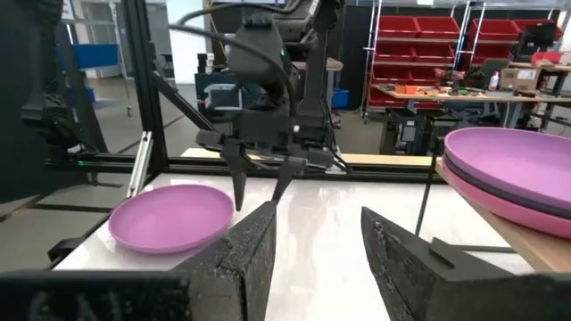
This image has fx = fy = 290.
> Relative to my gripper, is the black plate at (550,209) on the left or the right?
right
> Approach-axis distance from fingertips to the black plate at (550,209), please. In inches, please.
3.7
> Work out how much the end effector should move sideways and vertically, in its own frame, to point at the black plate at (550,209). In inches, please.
right by 7.4, down by 2.1
